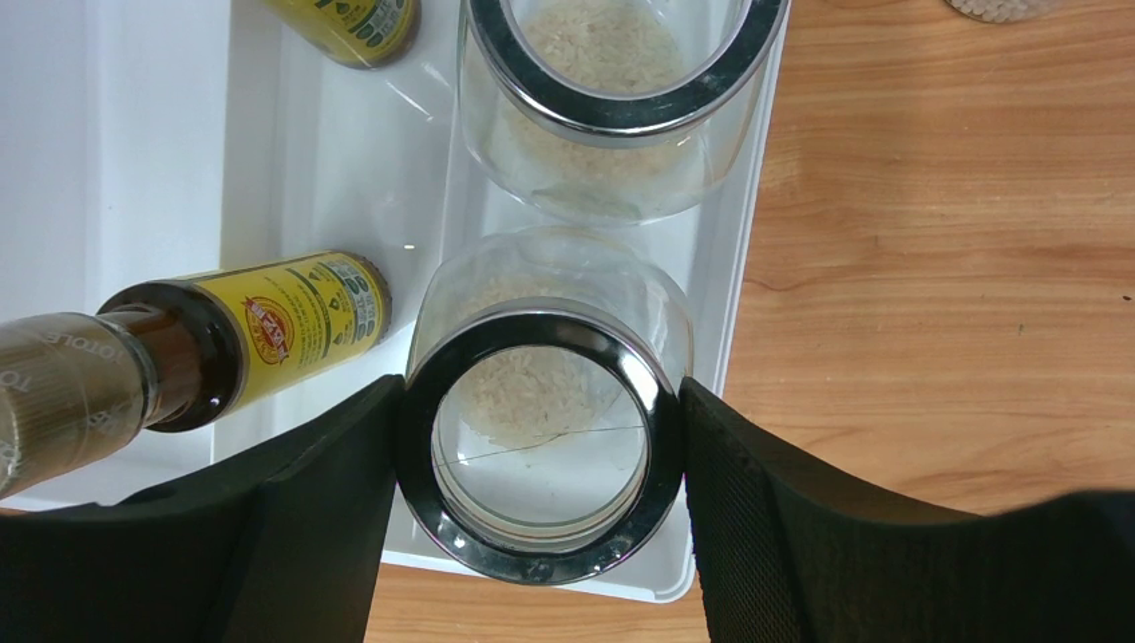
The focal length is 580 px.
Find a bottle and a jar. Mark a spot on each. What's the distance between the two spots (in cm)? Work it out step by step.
Bottle: at (194, 342), depth ≈ 12.6 cm
Jar: at (537, 462), depth ≈ 14.6 cm
Difference across the image ≈ 8.1 cm
Depth difference = 14.6 - 12.6 = 2.0 cm
Total distance = √(difference across the image² + depth difference²) = √(8.1² + 2.0²) = 8.3 cm
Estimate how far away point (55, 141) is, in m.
0.23
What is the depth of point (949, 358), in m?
0.23
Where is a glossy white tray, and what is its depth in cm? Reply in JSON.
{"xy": [253, 154], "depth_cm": 22.3}
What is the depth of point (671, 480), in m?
0.13
